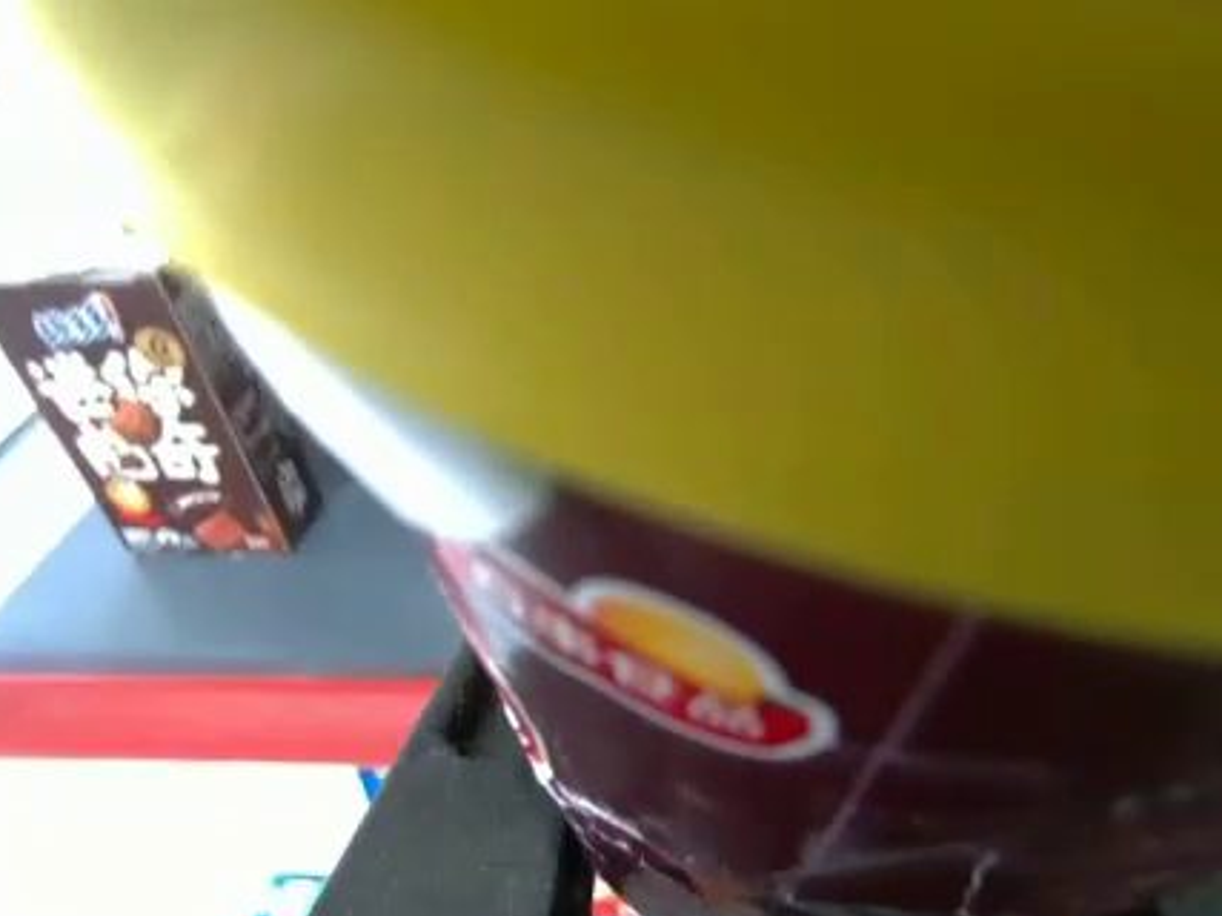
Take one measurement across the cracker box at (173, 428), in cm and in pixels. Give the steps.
True size ≈ 14.4 cm
Endpoints: (74, 274), (252, 551)
Apparent size = √((252 − 74)² + (551 − 274)²) = 329 px
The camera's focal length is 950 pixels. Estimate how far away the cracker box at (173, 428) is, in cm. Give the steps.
Depth = focal length × true size ÷ apparent size = 950 × 14.4 ÷ 329 = 41.6 cm
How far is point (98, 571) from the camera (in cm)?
45.3
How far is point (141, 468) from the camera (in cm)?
42.7
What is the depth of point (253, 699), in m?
0.400
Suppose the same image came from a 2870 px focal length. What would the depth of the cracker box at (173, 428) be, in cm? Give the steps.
Depth = focal length × true size ÷ apparent size = 2870 × 14.4 ÷ 329 = 125.6 cm
